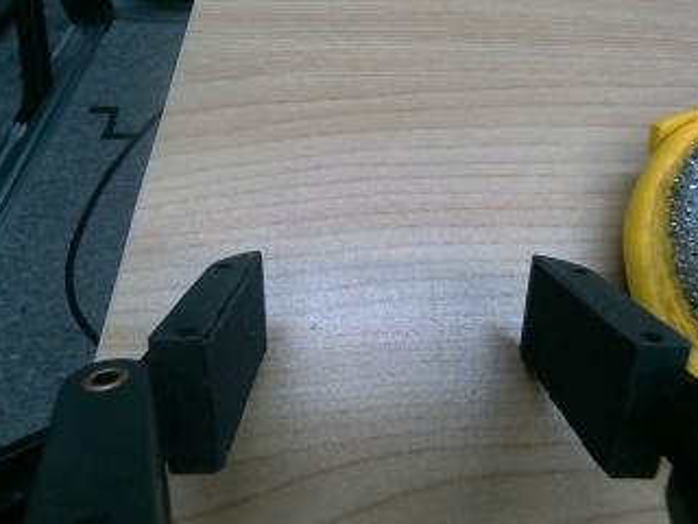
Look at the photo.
> Need to know if the spot at x=609, y=356 is further from the camera than the spot at x=411, y=31. Answer yes or no.
no
> farther from camera: the spot at x=121, y=232 than the spot at x=155, y=51? Answer yes or no.
no
> i need the depth for the spot at x=694, y=282
0.093 m
> What's the spatial distance between the spot at x=121, y=232 and the spot at x=155, y=51?
0.560 m
> the camera and the spot at x=563, y=27 more than 0.33 m apart? Answer yes or no.
no
